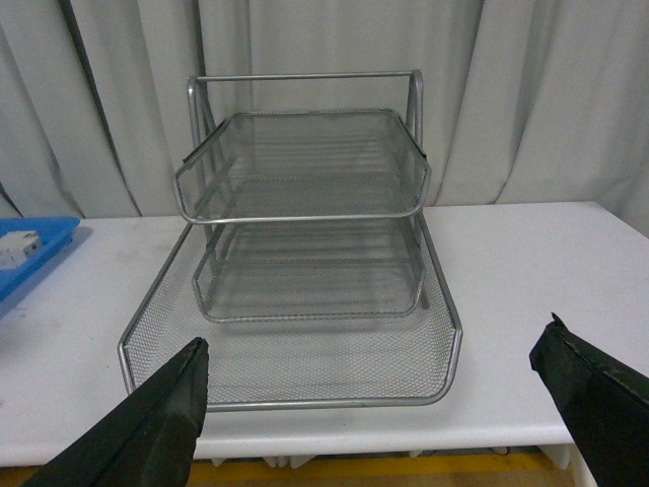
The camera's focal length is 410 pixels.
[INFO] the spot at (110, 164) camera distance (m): 0.70
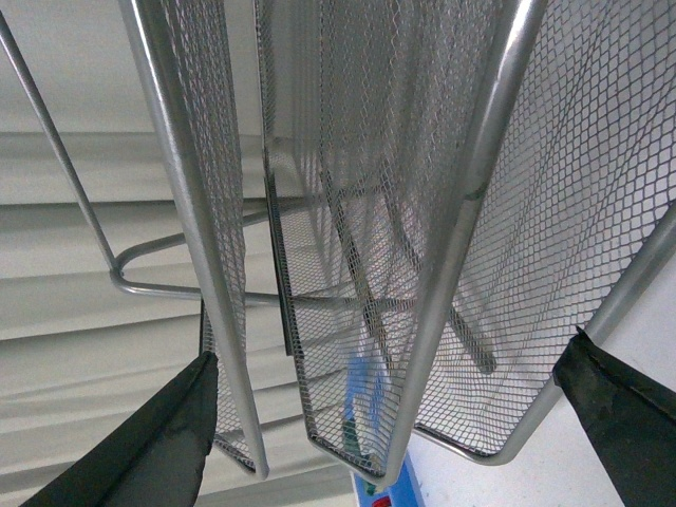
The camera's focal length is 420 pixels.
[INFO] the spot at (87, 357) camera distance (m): 0.57
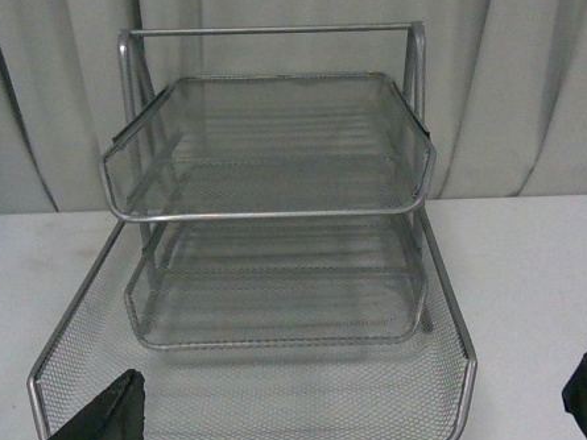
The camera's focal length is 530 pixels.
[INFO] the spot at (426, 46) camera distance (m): 0.66
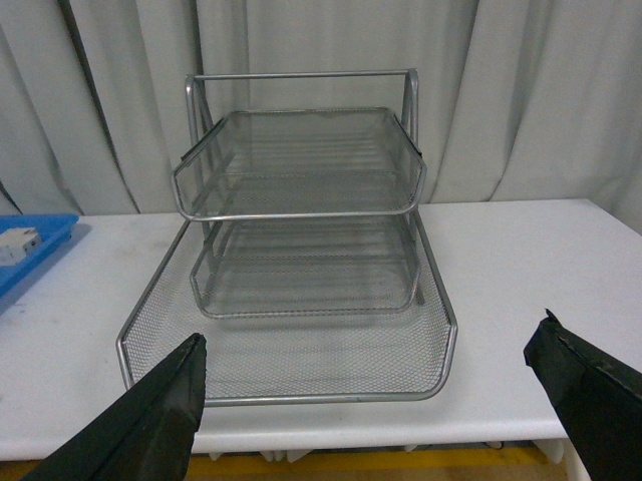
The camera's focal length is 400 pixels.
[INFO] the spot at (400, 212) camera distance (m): 0.36
